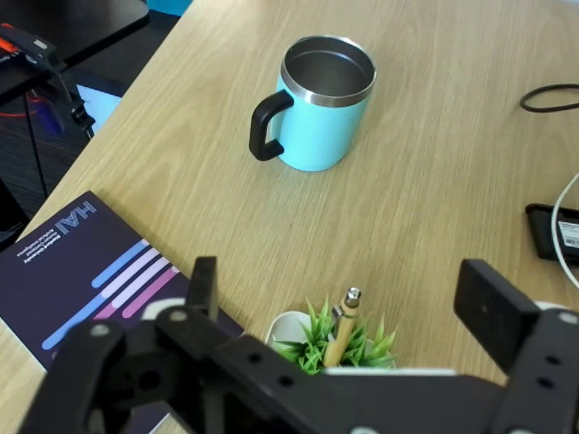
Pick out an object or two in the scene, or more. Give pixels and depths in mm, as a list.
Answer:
- desk (322, 221): 457 mm
- black adapter (577, 234): 473 mm

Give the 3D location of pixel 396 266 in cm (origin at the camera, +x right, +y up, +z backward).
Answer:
(10.4, -4.8, -44.1)

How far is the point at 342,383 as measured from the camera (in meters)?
0.09

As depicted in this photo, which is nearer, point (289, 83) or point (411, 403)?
point (411, 403)

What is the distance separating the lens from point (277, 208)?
45.8 centimetres

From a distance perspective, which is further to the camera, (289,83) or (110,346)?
(289,83)

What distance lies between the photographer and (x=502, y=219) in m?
0.49

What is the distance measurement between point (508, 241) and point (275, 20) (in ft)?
1.35

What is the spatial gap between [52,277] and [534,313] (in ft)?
1.22

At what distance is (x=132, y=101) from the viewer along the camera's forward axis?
0.51 m

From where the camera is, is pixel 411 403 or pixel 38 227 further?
pixel 38 227

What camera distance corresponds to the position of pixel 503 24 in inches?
26.54

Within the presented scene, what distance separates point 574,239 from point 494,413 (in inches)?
18.34

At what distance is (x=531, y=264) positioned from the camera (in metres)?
0.46

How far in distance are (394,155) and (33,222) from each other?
39.0 cm

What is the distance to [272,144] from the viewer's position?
0.46 metres

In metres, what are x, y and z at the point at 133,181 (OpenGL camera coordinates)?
(-0.163, 0.037, -0.452)

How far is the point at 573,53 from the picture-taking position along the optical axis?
659mm
